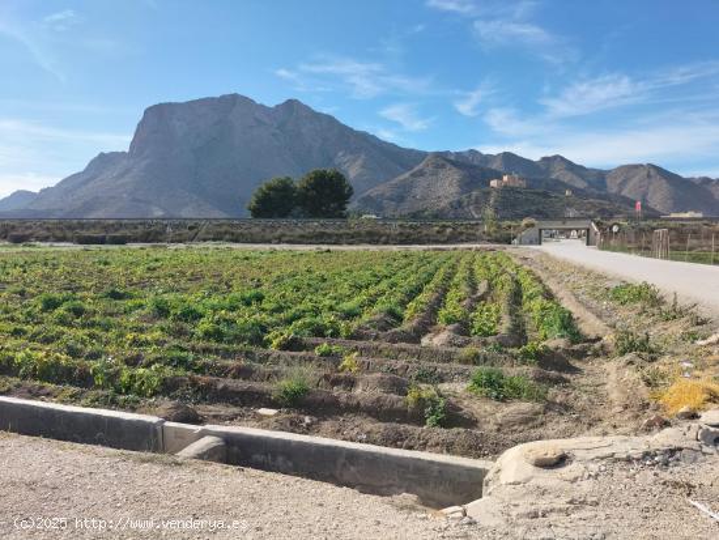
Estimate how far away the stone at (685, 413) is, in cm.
650.4
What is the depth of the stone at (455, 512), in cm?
480.1
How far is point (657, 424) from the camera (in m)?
6.586
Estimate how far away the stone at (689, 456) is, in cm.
532.6
